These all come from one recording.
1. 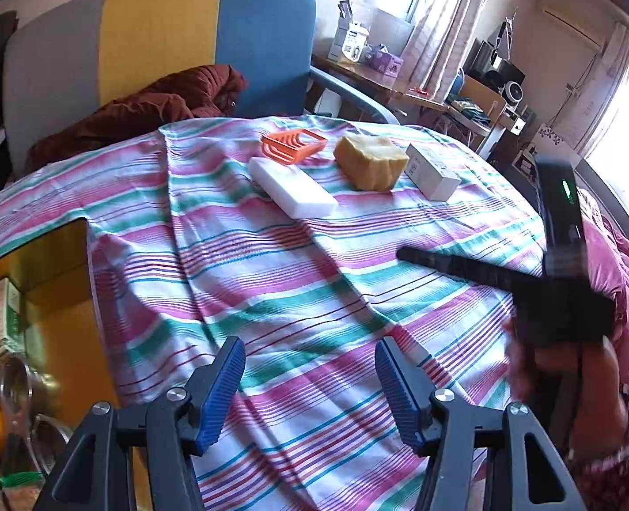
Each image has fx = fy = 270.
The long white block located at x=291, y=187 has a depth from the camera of 26.4 centimetres.
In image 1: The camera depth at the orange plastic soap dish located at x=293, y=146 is 31.2 centimetres.
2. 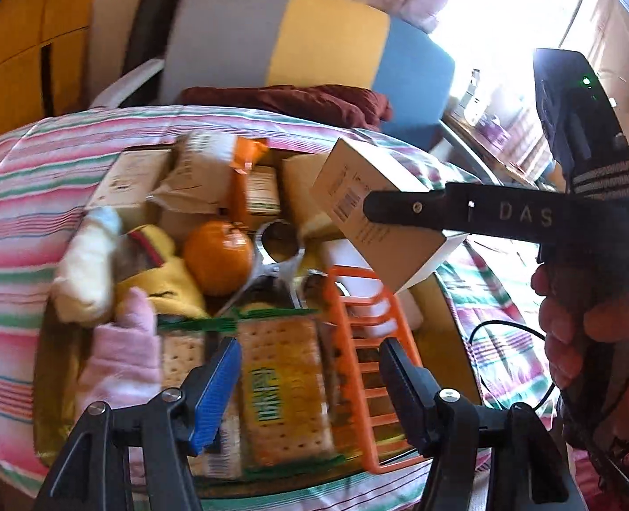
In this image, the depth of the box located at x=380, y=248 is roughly 14.8 centimetres.
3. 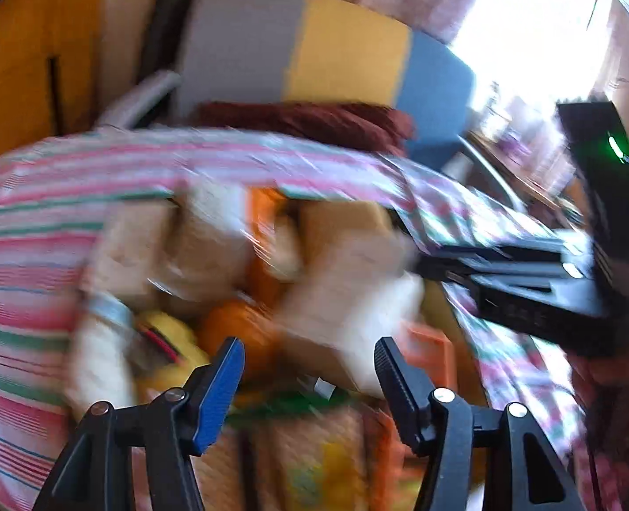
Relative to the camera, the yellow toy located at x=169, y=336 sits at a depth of 12.6 centimetres.
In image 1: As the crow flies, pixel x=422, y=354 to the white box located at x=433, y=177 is 29.1 centimetres.
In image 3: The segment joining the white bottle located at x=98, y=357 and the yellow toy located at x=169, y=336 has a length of 4.3 centimetres.
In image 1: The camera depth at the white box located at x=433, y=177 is 38.3 centimetres.
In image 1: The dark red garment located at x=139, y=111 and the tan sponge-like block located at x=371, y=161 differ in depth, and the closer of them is the tan sponge-like block.
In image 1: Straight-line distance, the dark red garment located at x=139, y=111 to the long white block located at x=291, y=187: 41.7 centimetres.
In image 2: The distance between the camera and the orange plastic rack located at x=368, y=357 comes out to 17.0 centimetres.
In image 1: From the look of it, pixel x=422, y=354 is 19.9 centimetres from the camera.
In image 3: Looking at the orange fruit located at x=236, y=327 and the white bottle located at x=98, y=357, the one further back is the orange fruit.
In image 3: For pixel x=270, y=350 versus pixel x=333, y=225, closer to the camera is pixel x=270, y=350.
